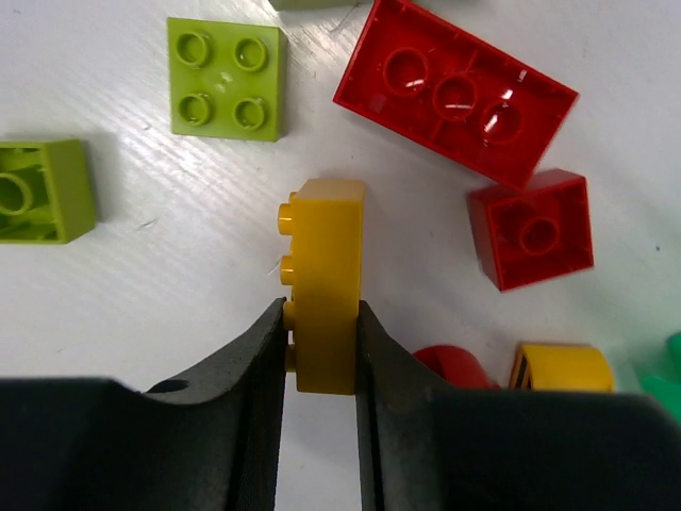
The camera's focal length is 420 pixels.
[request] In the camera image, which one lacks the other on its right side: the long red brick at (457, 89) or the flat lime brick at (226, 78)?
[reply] the long red brick
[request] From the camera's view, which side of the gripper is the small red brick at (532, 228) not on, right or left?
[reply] left
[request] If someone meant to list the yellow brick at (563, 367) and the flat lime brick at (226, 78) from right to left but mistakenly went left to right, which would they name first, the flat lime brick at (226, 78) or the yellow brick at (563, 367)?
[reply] the flat lime brick
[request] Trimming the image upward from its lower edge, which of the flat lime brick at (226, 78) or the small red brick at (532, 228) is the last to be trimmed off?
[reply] the flat lime brick
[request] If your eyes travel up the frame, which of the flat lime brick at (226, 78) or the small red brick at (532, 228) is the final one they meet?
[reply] the flat lime brick
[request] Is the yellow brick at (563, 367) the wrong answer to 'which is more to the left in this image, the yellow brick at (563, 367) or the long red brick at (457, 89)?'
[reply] yes
